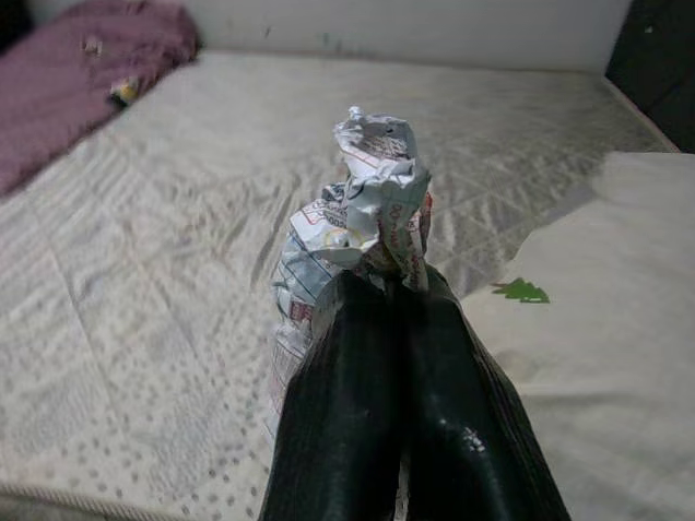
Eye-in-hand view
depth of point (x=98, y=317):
550 millimetres
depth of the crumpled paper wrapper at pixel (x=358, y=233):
76 millimetres
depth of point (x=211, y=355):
506 millimetres
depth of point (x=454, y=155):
879 millimetres
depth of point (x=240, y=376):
486 millimetres
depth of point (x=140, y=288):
587 millimetres
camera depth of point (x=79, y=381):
481 millimetres
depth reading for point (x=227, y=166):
834 millimetres
